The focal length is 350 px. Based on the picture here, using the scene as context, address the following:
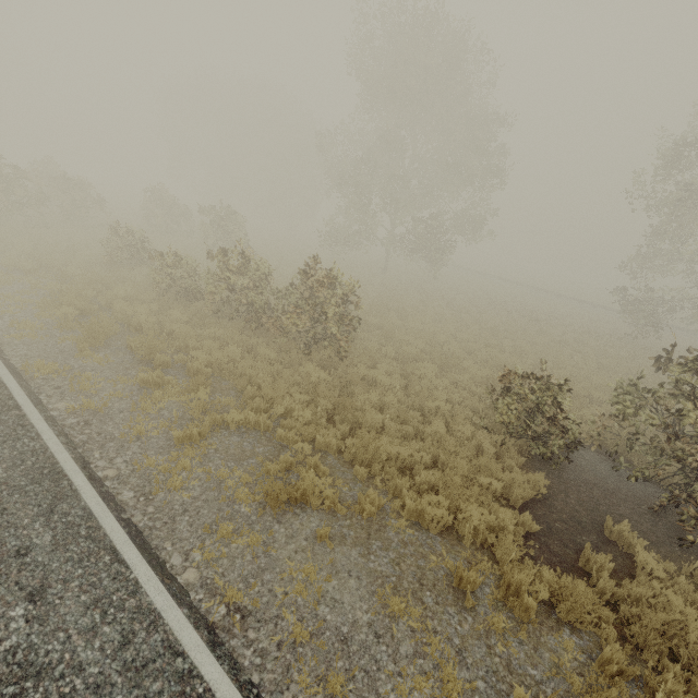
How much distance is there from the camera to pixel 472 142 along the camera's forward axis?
78.5ft

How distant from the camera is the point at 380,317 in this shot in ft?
54.4

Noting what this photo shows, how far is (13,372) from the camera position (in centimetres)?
734

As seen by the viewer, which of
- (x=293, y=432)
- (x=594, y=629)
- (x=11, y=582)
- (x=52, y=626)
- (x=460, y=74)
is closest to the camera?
(x=52, y=626)

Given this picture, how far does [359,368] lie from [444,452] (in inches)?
143

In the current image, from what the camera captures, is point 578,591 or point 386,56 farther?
point 386,56

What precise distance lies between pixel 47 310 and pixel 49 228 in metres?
14.8

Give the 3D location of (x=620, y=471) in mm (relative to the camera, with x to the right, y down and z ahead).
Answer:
(7068, 3200, 9102)

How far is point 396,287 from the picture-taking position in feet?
81.1

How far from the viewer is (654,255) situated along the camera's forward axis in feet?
72.2

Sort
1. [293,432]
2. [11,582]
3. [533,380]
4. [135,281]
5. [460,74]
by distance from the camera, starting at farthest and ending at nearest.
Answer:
[460,74] > [135,281] > [533,380] > [293,432] > [11,582]

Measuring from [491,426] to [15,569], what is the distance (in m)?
9.40

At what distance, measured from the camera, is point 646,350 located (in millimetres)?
20594

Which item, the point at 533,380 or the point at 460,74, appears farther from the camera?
the point at 460,74

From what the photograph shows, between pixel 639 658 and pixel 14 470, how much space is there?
30.0 ft

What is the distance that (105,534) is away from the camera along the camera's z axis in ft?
14.8

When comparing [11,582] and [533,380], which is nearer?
[11,582]

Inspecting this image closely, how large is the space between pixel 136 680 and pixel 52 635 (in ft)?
3.23

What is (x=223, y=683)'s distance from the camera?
3.41 metres

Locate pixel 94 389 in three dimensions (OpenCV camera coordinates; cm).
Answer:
(-549, 88, 752)
